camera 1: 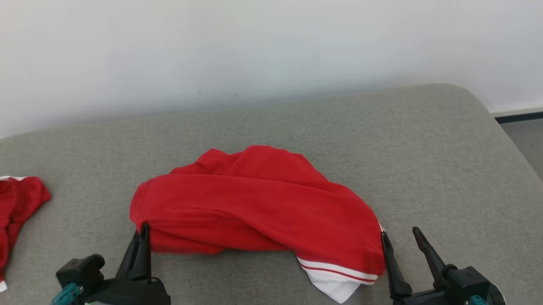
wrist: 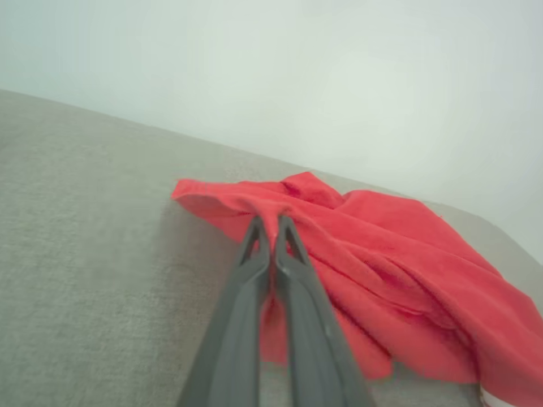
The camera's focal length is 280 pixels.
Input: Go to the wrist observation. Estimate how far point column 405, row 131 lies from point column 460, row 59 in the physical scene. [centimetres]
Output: About 17.4 cm, straight-line.
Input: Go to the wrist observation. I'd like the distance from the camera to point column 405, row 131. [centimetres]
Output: Its depth is about 66.9 cm.
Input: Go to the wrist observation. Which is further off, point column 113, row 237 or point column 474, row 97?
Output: My answer is point column 474, row 97.
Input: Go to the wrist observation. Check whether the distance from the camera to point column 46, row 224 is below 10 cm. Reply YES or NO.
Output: NO.
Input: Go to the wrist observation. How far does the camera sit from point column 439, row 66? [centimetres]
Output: Estimated at 59.7 cm.
